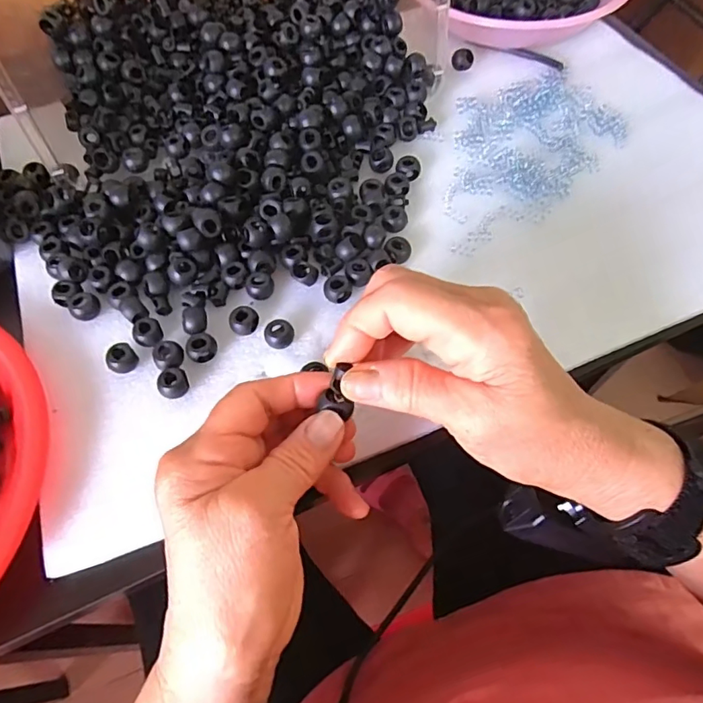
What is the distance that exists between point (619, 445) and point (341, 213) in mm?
217

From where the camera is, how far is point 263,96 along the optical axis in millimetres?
378

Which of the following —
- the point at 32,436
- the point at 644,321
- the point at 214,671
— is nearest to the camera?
the point at 214,671

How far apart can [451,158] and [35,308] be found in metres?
0.307

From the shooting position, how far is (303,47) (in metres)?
0.397

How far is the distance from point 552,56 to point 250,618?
0.473 metres

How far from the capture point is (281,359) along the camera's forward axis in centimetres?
31.0

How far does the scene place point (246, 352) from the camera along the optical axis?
311mm

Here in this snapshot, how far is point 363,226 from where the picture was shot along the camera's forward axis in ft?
1.106

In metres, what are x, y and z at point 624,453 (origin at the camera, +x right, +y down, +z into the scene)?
(0.116, 0.044, 0.218)

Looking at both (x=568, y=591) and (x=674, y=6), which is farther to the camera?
(x=674, y=6)

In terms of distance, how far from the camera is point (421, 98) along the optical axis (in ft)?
1.290

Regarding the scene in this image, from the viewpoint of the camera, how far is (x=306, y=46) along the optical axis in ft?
1.297

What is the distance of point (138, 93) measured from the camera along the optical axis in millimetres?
389

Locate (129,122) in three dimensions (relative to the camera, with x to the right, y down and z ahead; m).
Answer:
(-0.167, -0.172, 0.385)

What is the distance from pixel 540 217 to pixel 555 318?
8.0cm

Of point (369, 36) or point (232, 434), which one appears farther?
point (369, 36)

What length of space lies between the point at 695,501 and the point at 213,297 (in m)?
0.274

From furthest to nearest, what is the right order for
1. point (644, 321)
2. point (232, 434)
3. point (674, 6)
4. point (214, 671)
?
point (674, 6)
point (644, 321)
point (232, 434)
point (214, 671)

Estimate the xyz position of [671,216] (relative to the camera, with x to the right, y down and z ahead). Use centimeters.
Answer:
(22.9, -9.7, 36.7)

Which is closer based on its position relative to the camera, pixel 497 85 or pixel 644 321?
pixel 644 321

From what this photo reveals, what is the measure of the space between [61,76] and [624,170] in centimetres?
42.9

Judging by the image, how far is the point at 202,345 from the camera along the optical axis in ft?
0.981
